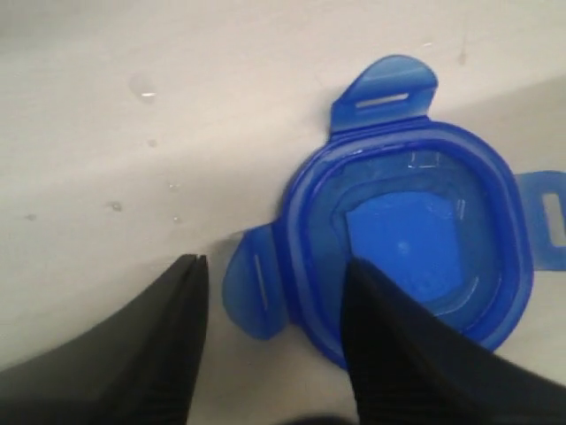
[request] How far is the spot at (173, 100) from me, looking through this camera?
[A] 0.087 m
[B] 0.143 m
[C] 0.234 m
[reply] [B] 0.143 m
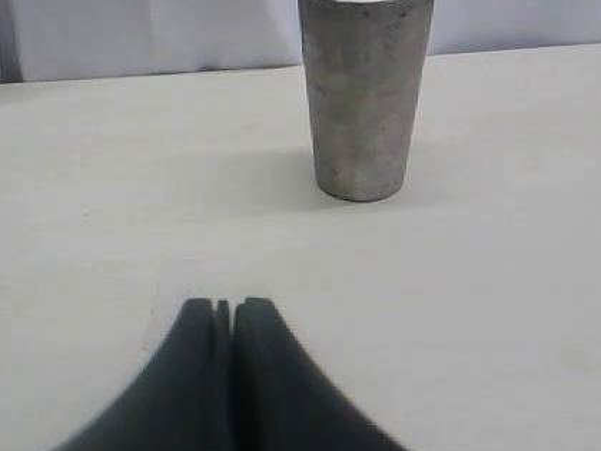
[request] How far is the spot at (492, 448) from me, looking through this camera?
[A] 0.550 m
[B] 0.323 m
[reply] [B] 0.323 m
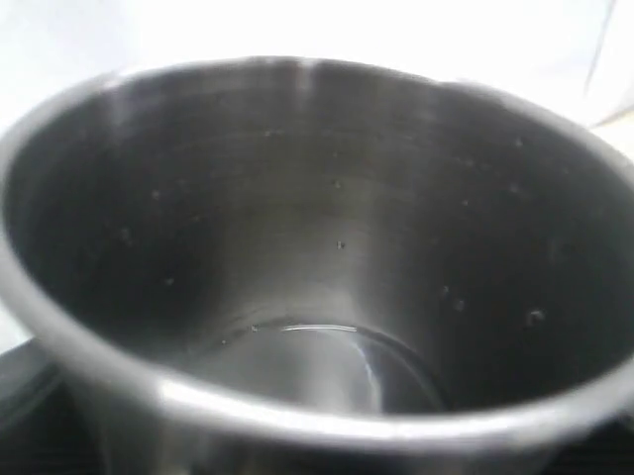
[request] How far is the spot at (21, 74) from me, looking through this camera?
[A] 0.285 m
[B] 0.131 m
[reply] [A] 0.285 m
